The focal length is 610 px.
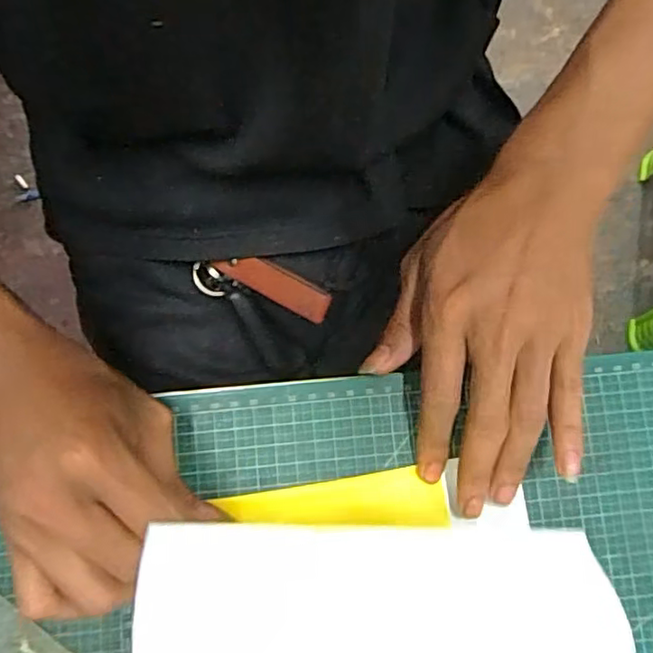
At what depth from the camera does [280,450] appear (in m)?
0.309

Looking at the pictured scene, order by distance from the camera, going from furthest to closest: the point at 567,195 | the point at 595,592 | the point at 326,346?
the point at 326,346, the point at 567,195, the point at 595,592

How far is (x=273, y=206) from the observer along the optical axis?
0.389 m

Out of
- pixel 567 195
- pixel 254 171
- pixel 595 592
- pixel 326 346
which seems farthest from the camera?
pixel 326 346

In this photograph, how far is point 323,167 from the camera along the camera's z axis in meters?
0.382

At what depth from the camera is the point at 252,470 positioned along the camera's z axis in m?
0.308

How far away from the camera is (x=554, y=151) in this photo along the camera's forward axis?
0.293 metres

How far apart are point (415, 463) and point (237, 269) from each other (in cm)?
17.1

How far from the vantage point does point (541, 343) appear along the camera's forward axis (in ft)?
0.908

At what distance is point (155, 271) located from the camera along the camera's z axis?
406 mm

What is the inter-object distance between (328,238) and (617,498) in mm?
221

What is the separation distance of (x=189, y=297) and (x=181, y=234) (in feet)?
0.140

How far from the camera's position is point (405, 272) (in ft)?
1.030

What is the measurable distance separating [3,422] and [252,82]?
0.240 meters

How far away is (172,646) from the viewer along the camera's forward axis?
21.7cm

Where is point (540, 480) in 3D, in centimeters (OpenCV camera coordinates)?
(10.8, 7.7, 30.2)

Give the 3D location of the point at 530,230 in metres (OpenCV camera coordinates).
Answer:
(0.096, -0.045, 0.287)

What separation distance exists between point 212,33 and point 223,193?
0.300 ft

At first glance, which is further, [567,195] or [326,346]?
[326,346]

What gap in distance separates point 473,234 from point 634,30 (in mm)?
123

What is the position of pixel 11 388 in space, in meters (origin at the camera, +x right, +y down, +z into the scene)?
(-0.131, 0.026, 0.262)

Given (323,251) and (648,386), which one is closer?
(648,386)

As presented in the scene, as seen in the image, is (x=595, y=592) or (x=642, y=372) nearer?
(x=595, y=592)
